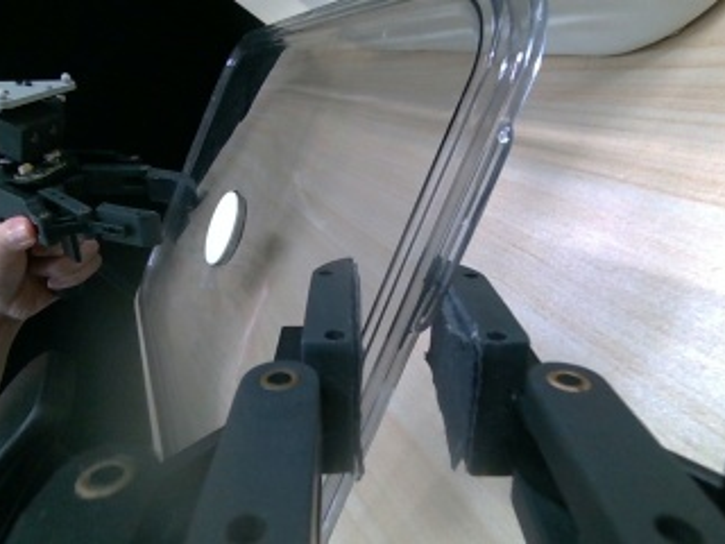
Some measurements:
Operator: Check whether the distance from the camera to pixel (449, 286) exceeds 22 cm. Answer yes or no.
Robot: No.
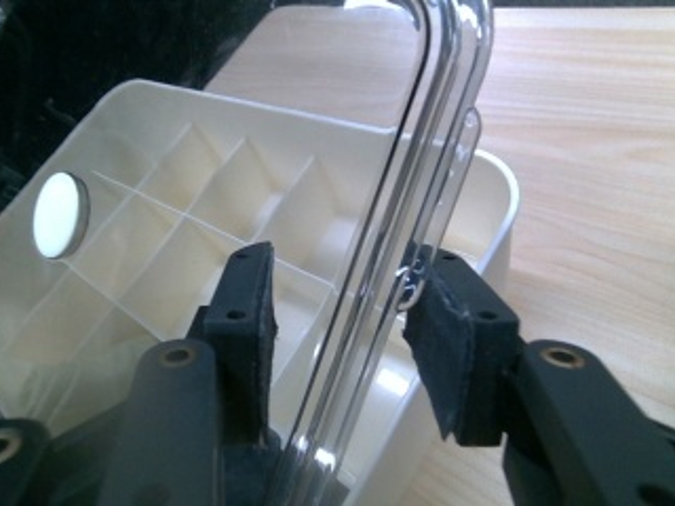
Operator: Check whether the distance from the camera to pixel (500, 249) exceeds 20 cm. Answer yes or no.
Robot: No.
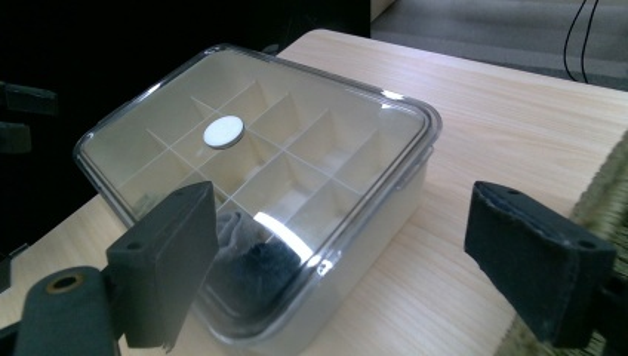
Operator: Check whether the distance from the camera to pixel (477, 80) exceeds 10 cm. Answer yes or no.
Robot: Yes.
